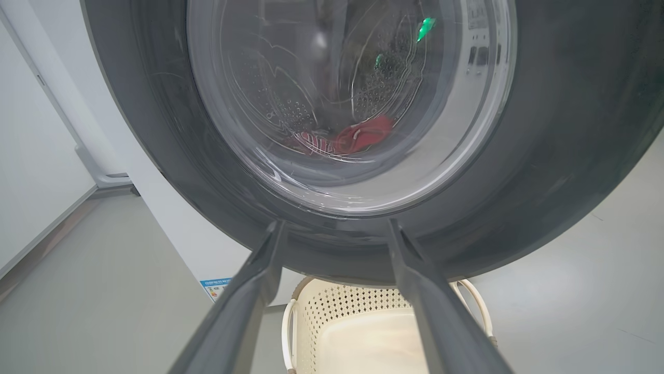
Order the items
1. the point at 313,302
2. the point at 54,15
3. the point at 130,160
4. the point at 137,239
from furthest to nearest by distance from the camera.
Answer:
the point at 137,239, the point at 313,302, the point at 130,160, the point at 54,15

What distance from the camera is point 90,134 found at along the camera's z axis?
2.832ft

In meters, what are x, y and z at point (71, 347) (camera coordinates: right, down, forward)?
(-0.520, 0.339, 0.472)

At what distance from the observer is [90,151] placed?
2.948 feet

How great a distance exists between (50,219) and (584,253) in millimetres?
1492

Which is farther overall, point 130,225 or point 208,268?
point 130,225

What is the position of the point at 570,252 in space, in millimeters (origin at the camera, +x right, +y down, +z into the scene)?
(538, 164, 548)

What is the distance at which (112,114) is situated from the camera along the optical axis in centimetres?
28.0

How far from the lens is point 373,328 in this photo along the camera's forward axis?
1.538 feet

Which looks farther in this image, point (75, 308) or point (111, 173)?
point (111, 173)

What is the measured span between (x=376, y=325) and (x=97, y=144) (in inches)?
42.76

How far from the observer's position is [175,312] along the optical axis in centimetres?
52.1

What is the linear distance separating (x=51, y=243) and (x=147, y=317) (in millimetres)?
520

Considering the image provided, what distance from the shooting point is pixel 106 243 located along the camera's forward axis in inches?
27.90

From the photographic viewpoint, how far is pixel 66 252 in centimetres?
69.5

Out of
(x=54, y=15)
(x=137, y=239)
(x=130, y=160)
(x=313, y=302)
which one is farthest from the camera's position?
(x=137, y=239)

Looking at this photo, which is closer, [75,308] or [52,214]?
[75,308]

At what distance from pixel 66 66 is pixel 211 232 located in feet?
0.83

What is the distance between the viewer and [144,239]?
70.6 centimetres

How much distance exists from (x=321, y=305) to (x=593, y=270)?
1.871 ft

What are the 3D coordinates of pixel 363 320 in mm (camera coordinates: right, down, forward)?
(62, 267, 476)

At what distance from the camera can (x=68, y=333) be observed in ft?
1.63

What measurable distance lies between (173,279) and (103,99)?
474 millimetres
